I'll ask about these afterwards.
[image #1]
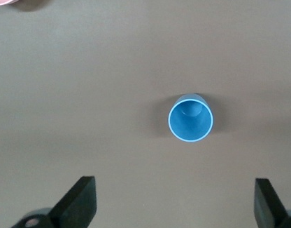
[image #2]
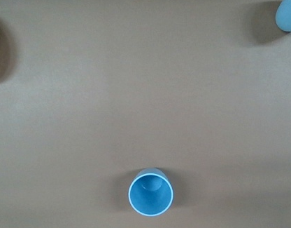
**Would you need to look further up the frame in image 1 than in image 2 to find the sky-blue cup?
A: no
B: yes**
B

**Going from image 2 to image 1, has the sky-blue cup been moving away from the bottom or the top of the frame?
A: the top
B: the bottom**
B

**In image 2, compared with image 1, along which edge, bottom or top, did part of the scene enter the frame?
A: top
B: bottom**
A

